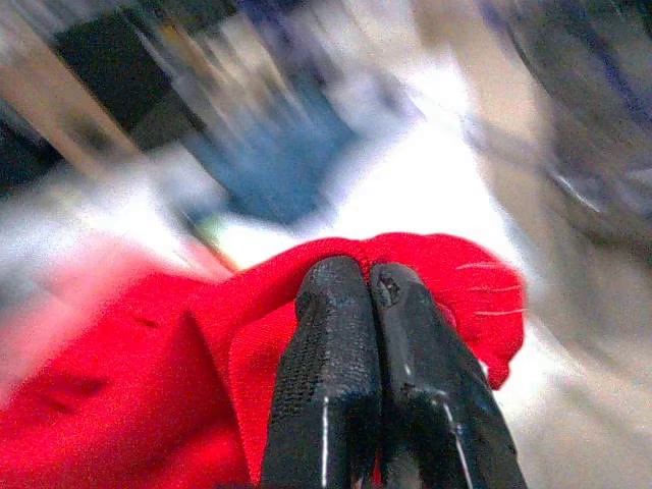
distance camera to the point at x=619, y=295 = 87.1 centimeters
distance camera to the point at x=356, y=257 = 9.9 centimeters
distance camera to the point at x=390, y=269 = 8.8 centimeters
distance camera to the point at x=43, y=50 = 85.3 centimeters
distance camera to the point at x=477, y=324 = 10.2 centimeters
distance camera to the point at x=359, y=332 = 6.6 centimeters
